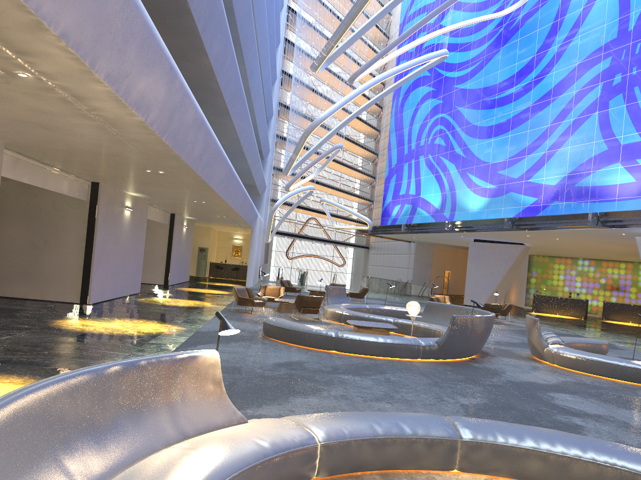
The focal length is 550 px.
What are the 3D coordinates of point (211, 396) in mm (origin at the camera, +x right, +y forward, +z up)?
(-882, 4479, -1113)

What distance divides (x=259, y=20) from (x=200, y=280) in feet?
54.4

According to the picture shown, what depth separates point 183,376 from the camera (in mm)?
4286

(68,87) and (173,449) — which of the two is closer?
(173,449)

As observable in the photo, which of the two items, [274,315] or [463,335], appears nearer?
[463,335]

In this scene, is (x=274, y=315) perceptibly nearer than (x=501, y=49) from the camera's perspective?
Yes

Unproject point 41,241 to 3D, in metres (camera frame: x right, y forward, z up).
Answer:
(-7.74, 15.41, 0.48)

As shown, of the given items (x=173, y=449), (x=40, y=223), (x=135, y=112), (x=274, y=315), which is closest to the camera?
(x=173, y=449)

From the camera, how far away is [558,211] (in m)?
25.5

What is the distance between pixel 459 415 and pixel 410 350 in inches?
152

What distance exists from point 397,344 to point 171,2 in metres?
8.22

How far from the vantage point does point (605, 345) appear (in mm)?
14756

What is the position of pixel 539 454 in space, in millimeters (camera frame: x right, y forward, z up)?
(1905, 4830, -1707)

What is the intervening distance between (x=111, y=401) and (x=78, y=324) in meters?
9.04

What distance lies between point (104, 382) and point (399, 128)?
39248 mm

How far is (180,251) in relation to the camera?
92.6ft

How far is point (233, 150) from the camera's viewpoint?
26492 mm

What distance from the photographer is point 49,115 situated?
7.60 m

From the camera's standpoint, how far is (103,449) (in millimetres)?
3410

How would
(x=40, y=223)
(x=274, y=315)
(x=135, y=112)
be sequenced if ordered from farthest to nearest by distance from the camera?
(x=274, y=315) > (x=40, y=223) > (x=135, y=112)

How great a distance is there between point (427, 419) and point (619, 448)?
165 centimetres

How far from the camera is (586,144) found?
79.6ft

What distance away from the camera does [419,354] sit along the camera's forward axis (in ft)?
36.3
